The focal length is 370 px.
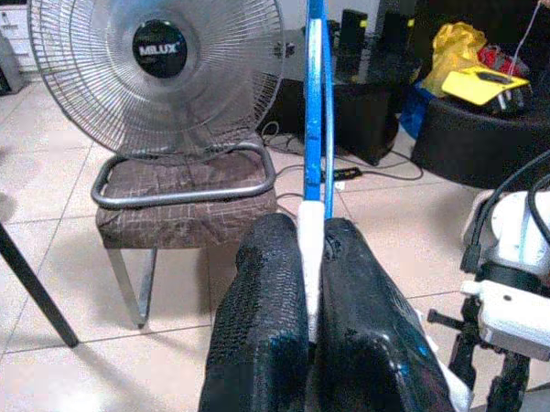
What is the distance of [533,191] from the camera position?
0.951ft

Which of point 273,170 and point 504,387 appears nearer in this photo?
point 504,387

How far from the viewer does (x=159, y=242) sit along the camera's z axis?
0.830m

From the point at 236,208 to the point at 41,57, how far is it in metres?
0.475

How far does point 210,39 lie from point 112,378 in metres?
0.826

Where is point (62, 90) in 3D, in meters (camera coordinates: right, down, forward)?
(-0.409, -0.222, 0.705)

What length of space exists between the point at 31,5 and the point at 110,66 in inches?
5.82

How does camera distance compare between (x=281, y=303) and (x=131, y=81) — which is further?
(x=131, y=81)

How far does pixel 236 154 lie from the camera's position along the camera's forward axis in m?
0.999

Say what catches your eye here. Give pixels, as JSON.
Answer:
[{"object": "blue bar", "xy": [316, 103]}]

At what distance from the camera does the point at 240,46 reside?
2.358 ft

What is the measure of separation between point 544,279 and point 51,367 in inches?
41.93

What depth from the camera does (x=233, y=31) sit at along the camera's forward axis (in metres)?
0.702

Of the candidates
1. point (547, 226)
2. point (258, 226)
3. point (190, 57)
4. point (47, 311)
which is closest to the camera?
point (258, 226)

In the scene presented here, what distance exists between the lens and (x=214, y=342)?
0.062 meters

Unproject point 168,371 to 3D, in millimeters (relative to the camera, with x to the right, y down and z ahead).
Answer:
(-269, 421, 933)

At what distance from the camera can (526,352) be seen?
0.800 feet

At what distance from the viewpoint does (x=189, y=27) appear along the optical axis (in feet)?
2.241
